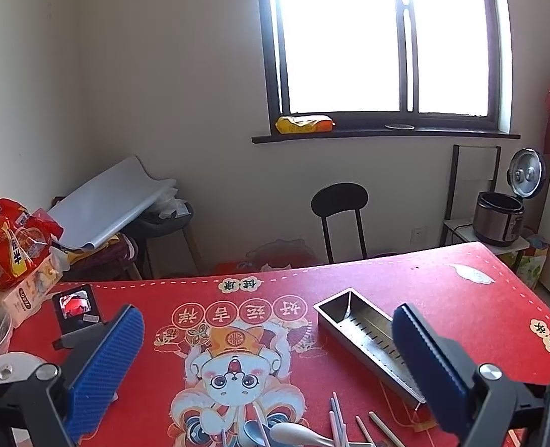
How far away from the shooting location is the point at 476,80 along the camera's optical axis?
142.7 cm

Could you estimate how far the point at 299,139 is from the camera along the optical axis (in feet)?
4.408

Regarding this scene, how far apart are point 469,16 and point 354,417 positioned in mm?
2002

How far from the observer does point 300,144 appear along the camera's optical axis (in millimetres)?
1364

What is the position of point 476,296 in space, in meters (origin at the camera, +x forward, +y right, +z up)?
(0.602, 0.471, -0.169)

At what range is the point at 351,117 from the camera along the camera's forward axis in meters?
1.451

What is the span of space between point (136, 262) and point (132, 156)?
1.664ft

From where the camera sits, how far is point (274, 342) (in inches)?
22.07

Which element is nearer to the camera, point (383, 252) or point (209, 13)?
point (209, 13)

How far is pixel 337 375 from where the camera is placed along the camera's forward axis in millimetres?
478

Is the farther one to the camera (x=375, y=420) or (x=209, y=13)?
(x=209, y=13)

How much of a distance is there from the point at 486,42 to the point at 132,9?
194.3 centimetres

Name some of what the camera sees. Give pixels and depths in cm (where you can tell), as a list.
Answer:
- steel tray [364, 342]
- red festive mat [470, 302]: 58.9 cm
- white lid [12, 367]
- stand [77, 312]: 47.0 cm

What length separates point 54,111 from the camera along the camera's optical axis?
37.70 inches

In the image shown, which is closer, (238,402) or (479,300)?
(238,402)

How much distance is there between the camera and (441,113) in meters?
1.494

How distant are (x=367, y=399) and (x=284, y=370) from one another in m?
0.154

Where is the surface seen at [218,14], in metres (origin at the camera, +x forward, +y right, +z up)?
(1.103, -0.239, 0.897)
